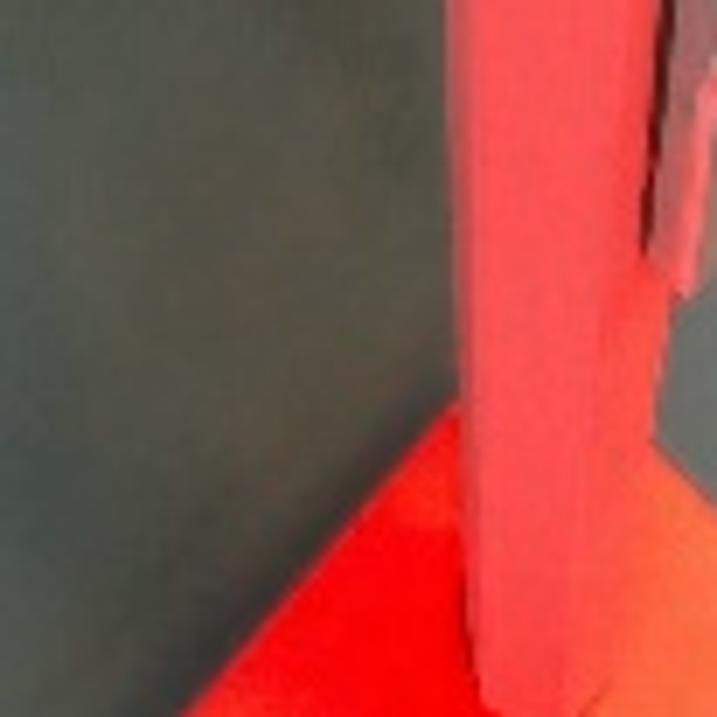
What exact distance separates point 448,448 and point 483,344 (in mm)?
96

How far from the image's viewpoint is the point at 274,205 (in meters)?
0.266

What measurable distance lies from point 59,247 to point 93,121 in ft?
0.071

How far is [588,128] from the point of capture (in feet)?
0.425

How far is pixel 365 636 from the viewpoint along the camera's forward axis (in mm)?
237

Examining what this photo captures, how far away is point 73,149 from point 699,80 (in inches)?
6.34

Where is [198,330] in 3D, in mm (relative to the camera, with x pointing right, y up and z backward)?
(-36, 5, -259)

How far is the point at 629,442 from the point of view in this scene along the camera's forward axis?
169 millimetres

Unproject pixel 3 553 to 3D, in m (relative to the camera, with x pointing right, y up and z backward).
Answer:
(-0.073, -0.030, -0.242)

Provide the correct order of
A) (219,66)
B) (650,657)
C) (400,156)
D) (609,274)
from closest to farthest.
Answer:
(609,274)
(650,657)
(219,66)
(400,156)

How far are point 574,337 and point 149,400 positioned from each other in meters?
0.130

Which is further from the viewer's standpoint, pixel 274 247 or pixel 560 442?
pixel 274 247

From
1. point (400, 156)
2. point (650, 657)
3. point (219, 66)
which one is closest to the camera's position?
point (650, 657)

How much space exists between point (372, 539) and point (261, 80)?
85 mm

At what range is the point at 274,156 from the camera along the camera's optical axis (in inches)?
10.46

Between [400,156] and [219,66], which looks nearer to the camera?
[219,66]

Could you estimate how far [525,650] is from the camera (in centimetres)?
20.1

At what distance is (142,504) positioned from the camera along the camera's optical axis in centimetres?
25.5

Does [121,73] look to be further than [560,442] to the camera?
Yes

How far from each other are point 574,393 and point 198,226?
126 mm

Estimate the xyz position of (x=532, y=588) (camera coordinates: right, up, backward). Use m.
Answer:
(0.030, -0.030, -0.187)

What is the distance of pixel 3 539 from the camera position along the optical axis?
0.242 meters

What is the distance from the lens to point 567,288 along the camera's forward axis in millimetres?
145
